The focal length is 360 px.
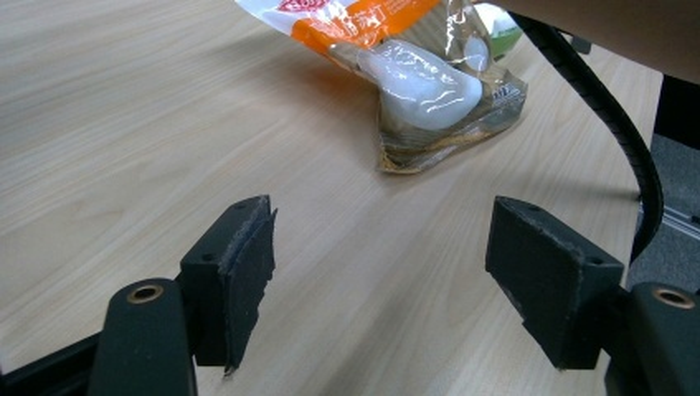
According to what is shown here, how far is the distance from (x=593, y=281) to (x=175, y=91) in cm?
27.8

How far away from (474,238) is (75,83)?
11.60 inches

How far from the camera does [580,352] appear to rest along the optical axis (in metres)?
0.073

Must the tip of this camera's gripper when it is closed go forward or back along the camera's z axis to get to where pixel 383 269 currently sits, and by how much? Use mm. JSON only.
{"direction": "forward", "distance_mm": 69}

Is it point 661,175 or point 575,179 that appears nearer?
point 575,179

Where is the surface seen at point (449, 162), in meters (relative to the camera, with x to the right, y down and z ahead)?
(0.067, -0.024, 0.241)

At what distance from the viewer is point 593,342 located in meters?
0.072

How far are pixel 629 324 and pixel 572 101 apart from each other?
0.994ft

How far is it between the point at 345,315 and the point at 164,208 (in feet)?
0.374

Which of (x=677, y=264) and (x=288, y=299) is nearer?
(x=288, y=299)

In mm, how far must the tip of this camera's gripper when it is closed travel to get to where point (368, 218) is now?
89

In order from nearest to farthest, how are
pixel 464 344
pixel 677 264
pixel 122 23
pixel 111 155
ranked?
pixel 464 344 → pixel 111 155 → pixel 122 23 → pixel 677 264

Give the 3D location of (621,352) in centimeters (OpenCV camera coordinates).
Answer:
(5.0, 2.8, 6.5)

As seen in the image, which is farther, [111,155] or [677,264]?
[677,264]

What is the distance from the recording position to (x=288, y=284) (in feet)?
0.565

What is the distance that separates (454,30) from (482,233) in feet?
0.517

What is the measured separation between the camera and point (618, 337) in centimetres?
6.6

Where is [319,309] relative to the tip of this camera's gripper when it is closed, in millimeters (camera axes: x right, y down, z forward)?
(-24, 44, 52)

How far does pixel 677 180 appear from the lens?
1.203 m

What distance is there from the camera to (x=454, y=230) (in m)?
0.203

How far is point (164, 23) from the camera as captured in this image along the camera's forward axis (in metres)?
0.327

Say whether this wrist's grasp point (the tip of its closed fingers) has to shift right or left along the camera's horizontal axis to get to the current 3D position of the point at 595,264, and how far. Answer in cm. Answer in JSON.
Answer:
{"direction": "right", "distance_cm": 3.8}

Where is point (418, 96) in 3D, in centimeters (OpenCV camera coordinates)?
(4.3, -6.4, 22.5)

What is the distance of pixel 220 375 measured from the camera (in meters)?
0.143

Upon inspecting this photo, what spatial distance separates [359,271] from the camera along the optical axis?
0.180 metres

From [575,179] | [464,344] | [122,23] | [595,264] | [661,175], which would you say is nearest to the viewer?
[595,264]

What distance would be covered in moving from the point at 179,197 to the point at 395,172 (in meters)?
0.128
